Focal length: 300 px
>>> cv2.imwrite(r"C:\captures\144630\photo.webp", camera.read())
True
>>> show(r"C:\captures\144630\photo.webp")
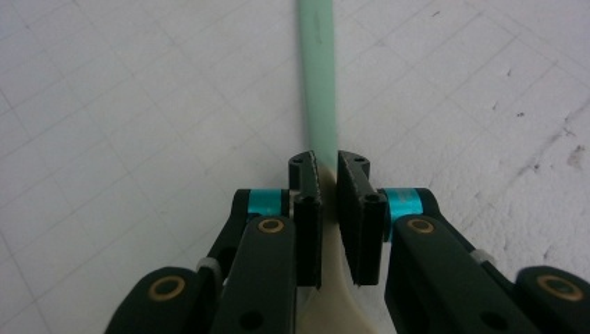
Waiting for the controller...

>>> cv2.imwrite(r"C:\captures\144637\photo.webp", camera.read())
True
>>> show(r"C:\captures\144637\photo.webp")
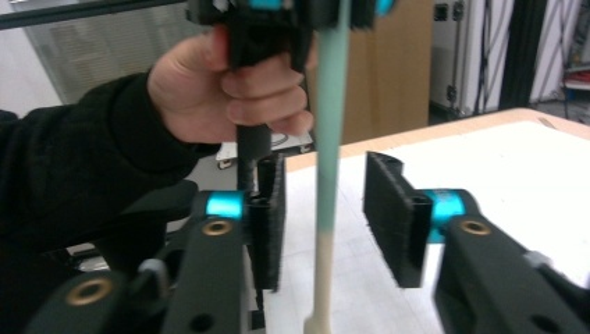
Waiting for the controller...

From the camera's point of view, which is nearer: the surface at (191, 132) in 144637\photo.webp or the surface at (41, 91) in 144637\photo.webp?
surface at (191, 132) in 144637\photo.webp
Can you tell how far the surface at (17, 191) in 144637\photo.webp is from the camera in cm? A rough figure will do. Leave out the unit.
27
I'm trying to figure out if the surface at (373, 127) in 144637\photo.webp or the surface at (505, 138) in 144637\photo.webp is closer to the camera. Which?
surface at (505, 138) in 144637\photo.webp
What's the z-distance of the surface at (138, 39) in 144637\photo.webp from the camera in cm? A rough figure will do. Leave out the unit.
198
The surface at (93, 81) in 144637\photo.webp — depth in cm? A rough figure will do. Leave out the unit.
204
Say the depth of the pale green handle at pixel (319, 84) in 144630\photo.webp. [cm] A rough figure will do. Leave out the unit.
13
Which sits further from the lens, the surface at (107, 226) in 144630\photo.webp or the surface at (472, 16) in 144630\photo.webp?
surface at (472, 16) in 144630\photo.webp
